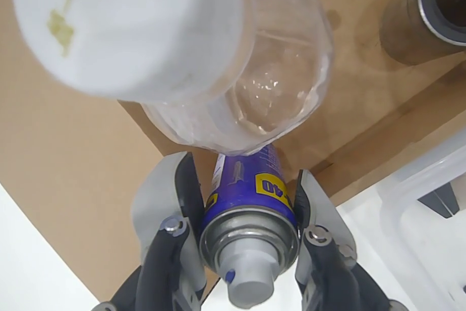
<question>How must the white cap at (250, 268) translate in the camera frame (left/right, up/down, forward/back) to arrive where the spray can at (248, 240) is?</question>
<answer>Left 0.1 cm / up 0.9 cm / forward 0.7 cm</answer>
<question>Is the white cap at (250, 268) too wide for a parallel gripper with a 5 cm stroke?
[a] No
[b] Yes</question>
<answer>[a] No</answer>
